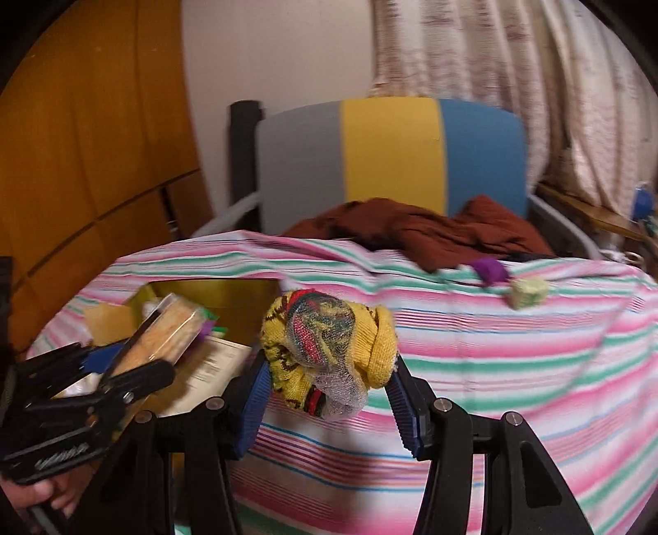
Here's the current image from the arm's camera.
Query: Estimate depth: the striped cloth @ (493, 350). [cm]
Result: 22.8 cm
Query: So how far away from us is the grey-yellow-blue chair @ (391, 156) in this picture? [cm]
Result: 81.4 cm
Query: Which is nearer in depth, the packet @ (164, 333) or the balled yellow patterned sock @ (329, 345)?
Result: the balled yellow patterned sock
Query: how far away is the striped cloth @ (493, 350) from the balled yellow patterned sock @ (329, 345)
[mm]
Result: 229 mm
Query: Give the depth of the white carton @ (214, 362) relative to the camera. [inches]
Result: 7.7 in
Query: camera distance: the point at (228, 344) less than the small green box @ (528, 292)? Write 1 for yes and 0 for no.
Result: 1
